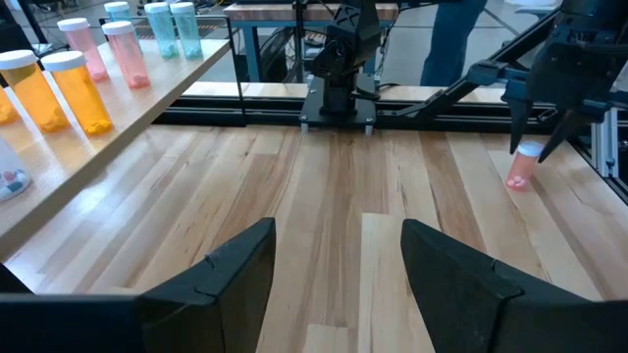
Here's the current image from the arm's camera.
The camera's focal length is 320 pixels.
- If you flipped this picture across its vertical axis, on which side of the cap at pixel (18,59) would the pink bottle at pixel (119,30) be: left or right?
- Left.
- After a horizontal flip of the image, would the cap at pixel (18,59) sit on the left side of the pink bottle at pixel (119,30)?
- No.
